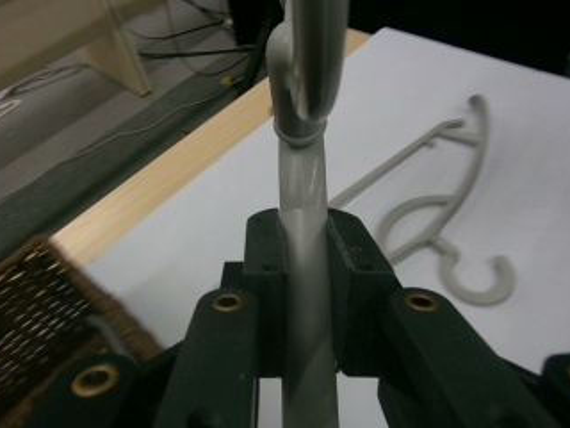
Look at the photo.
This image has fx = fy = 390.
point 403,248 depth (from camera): 0.401 metres
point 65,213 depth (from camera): 1.367 metres
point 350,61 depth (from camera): 0.614 metres
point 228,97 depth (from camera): 1.673 metres
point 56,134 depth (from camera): 1.653 metres
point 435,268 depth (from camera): 0.392 metres
